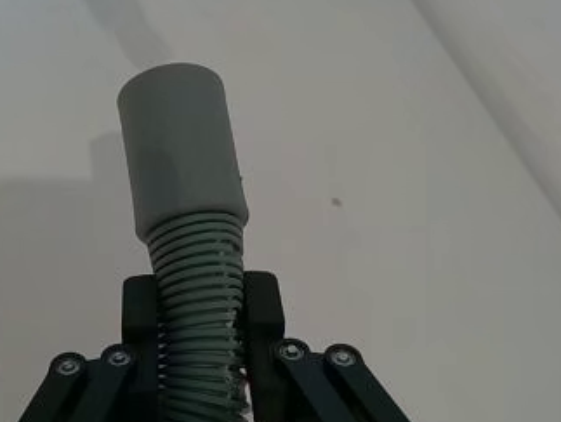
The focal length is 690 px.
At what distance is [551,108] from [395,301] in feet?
0.78

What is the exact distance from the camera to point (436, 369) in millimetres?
321

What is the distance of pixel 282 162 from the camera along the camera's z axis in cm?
33.4

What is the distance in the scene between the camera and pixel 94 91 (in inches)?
11.88

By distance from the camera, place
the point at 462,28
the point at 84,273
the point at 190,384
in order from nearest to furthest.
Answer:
the point at 190,384 < the point at 84,273 < the point at 462,28

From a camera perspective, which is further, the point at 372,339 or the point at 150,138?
the point at 372,339

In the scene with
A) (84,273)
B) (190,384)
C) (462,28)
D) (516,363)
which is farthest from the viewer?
(462,28)

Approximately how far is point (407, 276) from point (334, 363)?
7.58 inches

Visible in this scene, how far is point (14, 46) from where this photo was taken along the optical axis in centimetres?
29.4

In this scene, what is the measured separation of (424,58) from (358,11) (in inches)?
1.97

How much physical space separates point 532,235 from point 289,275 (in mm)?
162

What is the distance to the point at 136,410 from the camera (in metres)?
0.15

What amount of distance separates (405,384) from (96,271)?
14.4cm

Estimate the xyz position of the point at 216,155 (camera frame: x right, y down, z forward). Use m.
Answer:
(-0.017, -0.014, 0.174)

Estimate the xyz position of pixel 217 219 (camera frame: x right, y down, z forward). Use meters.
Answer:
(-0.016, 0.002, 0.170)

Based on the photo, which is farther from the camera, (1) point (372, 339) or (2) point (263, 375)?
(1) point (372, 339)

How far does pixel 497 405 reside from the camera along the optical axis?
1.073ft

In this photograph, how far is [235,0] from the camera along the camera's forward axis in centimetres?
37.7

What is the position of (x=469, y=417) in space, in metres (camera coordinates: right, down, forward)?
(0.083, 0.092, 0.317)

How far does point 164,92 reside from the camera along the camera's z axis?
17.6 cm

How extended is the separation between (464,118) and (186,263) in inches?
11.67

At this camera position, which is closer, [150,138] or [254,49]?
[150,138]

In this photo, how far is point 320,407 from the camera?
5.57 inches
